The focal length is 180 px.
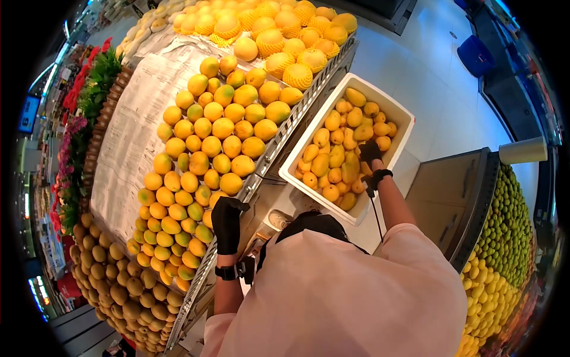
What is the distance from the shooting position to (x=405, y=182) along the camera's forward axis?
1583 millimetres

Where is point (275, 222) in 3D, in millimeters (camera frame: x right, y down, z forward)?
(-145, 289, 1488)

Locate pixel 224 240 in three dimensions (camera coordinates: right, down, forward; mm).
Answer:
(-158, 124, 396)

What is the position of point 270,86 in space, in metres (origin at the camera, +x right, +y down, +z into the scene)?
(-0.071, -0.317, 0.519)

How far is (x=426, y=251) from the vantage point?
23.6cm

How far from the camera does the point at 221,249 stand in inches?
15.53

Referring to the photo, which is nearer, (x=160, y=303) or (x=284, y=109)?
(x=284, y=109)

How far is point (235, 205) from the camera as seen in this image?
0.41 meters

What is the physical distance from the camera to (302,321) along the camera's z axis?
19.4 cm

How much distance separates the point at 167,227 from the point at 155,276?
0.32m

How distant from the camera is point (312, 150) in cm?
74.3

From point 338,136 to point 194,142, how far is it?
23.30 inches

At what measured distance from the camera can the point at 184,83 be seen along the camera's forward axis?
0.53 m

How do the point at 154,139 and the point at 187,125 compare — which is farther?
the point at 154,139

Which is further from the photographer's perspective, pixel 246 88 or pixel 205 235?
pixel 205 235

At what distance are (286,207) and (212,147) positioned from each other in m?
1.08

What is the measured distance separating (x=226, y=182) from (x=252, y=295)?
333 millimetres

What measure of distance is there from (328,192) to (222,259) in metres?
0.50

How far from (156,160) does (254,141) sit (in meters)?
0.36

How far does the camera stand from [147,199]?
0.52 metres

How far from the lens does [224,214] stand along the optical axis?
0.40 m
